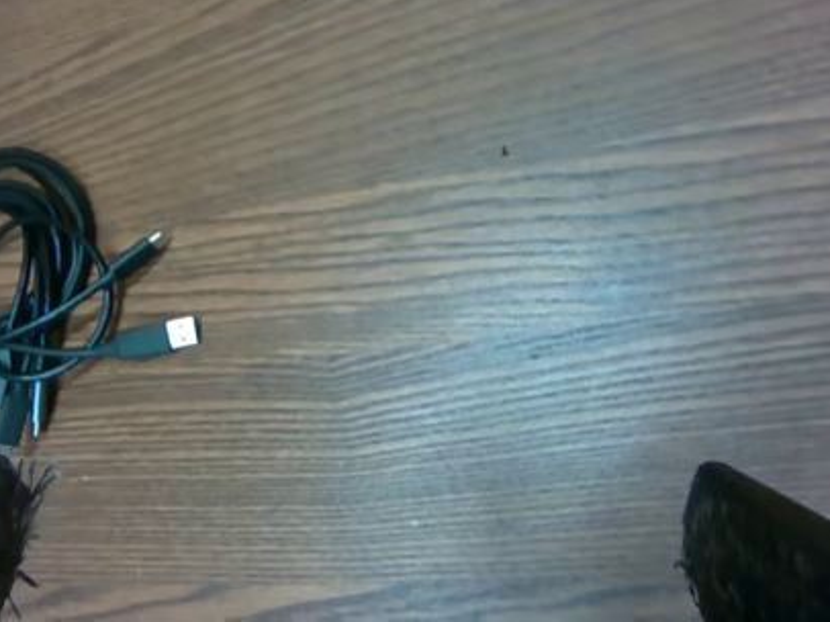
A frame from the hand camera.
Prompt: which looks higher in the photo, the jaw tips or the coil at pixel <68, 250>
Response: the coil at pixel <68, 250>

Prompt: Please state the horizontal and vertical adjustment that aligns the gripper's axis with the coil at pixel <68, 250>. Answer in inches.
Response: left 6.0 inches and down 2.7 inches

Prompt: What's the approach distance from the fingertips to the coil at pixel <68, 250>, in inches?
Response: 9.1 inches

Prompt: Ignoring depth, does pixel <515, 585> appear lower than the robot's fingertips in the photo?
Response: yes

